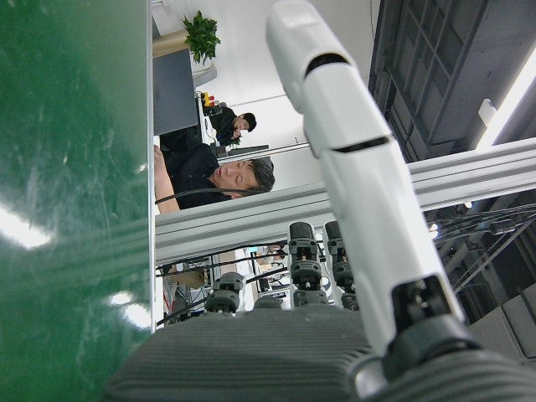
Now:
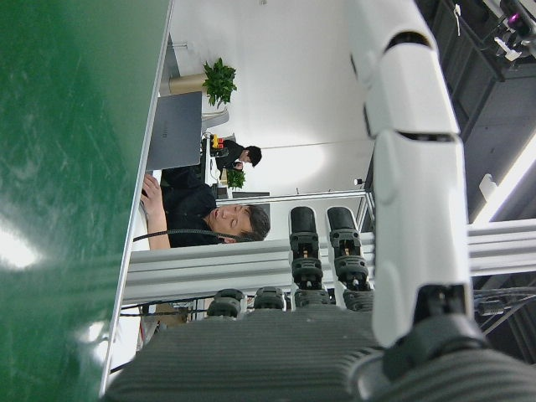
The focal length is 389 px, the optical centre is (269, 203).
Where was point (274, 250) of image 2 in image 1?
[282, 199]
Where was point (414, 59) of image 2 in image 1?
moved
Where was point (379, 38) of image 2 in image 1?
moved
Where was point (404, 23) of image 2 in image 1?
moved
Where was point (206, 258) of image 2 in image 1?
[218, 215]
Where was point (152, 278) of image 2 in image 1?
[170, 240]
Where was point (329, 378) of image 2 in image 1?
on the gripper
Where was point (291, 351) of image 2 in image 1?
on the gripper
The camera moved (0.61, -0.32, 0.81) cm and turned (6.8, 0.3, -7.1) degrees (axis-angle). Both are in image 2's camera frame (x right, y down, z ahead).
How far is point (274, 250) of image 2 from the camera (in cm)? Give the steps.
Match in image 1: (282, 199)
Lens distortion: small
With the camera's turn undone = (282, 199) rotated by (-6.8, -0.3, 7.1) degrees = (278, 247)
Disparity in x = 278 - 274 = 4 px, too small to triangulate
Depth by eye ≈ 50.6 cm
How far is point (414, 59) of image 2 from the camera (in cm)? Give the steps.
Match in image 1: it moved, so can't triangulate
Depth by eye ≈ 7.9 cm
